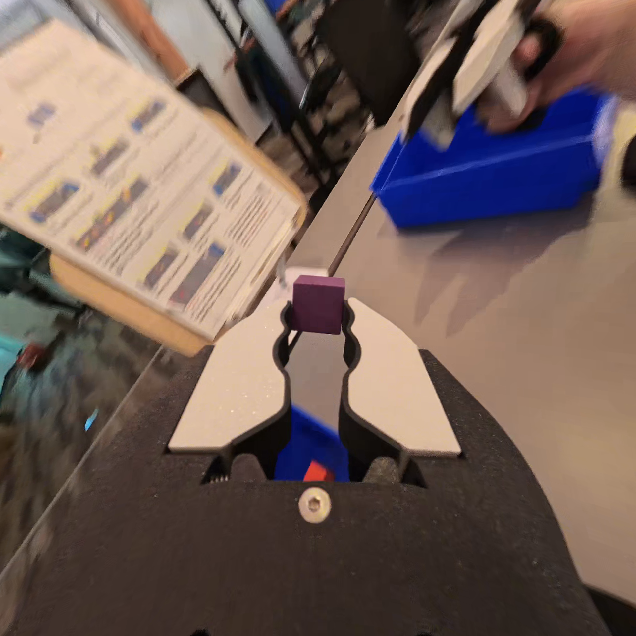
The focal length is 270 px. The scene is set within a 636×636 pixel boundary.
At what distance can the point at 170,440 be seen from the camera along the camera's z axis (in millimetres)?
64

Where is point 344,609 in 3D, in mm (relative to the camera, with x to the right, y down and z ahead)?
(4, 42, 38)

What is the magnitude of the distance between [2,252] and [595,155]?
7145 mm

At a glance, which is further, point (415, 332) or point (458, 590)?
point (415, 332)

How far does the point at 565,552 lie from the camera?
1.87 inches

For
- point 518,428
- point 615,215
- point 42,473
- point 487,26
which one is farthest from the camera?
point 42,473

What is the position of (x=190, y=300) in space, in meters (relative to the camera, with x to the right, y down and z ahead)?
(-0.185, -0.025, 0.387)

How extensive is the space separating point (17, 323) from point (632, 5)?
7337 millimetres

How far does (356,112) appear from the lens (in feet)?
9.634

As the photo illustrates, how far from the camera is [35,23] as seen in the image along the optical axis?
257.5cm

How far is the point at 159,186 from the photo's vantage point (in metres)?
0.380

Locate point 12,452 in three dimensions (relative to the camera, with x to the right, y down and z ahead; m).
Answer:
(-3.819, 1.681, 3.338)

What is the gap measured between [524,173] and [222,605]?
47.1cm

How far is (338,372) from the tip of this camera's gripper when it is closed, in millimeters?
295

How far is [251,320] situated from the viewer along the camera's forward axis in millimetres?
108

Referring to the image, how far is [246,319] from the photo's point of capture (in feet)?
0.356

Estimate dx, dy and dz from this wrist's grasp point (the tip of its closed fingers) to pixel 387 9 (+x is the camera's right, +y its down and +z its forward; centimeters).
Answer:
(29.2, -128.2, 97.0)

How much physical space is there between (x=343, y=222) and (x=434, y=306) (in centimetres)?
35.3

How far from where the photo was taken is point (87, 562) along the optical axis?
0.044 metres

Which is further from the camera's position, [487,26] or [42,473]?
[42,473]

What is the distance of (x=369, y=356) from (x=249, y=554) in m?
0.061

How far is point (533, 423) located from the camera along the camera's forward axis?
0.866 ft

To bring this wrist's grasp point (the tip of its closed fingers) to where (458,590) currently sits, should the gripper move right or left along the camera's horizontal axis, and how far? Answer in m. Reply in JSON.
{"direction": "right", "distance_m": 0.022}

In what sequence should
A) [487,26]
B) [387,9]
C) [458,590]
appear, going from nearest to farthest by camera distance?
[458,590]
[487,26]
[387,9]

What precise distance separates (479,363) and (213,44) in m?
6.027

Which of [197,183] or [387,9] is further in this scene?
[387,9]

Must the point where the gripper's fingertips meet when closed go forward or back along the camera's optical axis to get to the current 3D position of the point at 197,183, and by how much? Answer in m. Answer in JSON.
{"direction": "forward", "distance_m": 0.260}
